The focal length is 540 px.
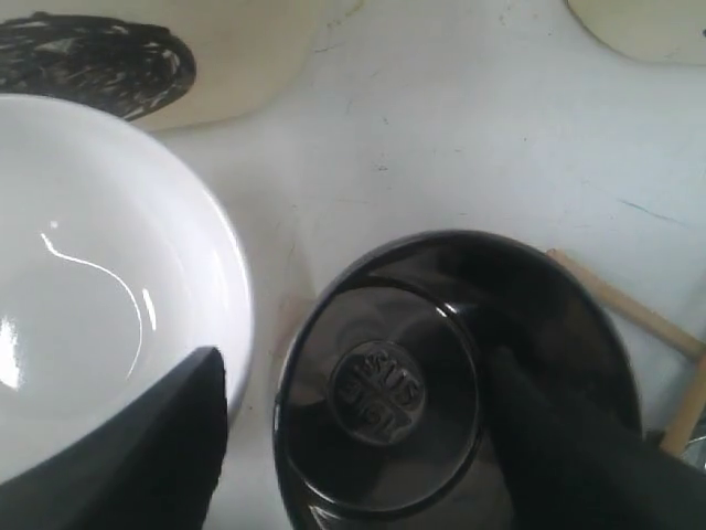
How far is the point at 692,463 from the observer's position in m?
0.206

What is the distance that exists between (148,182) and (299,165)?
2.80 inches

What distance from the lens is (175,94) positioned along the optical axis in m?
0.161

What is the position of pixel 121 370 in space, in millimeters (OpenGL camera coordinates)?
(-75, -43, -179)

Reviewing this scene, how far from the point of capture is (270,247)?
199 millimetres

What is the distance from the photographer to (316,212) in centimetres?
20.6

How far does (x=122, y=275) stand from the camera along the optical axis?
18.6cm

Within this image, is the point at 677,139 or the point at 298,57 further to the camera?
the point at 677,139

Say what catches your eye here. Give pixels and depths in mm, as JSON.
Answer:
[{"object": "small white bowl", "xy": [88, 288], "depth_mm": 183}, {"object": "mug", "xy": [381, 393], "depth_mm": 190}]

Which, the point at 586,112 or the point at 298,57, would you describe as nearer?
the point at 298,57

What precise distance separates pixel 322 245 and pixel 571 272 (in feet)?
0.330

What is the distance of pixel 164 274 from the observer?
0.605 feet

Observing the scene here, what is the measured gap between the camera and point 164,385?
97 millimetres

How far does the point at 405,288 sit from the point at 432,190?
0.147 ft

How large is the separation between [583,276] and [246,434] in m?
0.142

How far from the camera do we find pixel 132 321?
18.4cm

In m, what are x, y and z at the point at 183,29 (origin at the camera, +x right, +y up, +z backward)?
(-0.039, 0.050, -0.129)

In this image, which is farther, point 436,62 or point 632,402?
point 436,62
